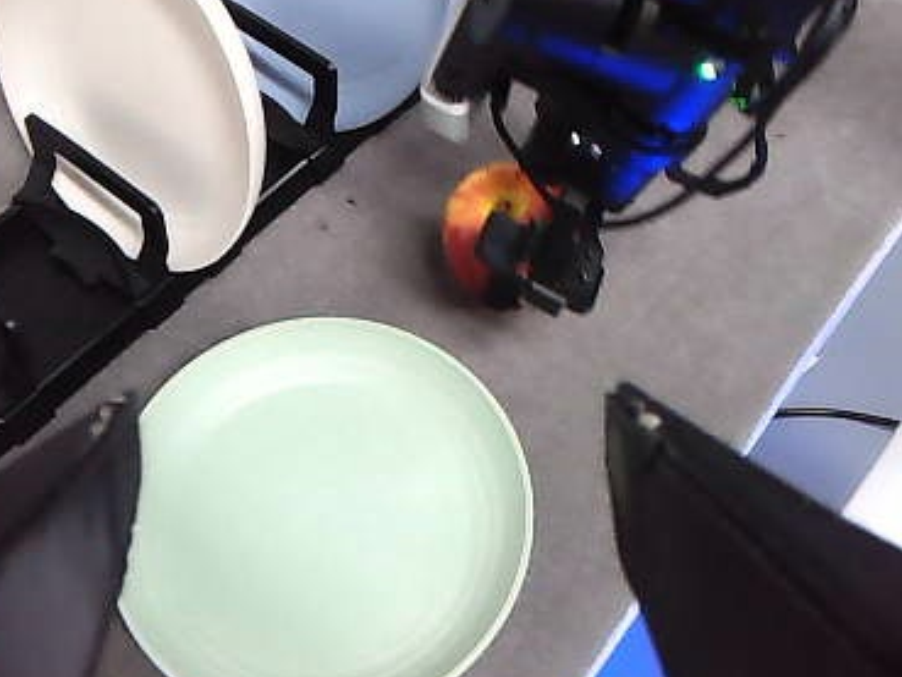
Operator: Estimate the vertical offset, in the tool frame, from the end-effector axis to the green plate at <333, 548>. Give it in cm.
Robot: 26.9 cm down
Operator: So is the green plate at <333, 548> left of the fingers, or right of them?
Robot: left
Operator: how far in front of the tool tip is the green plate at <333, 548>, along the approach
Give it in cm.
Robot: 32.5 cm
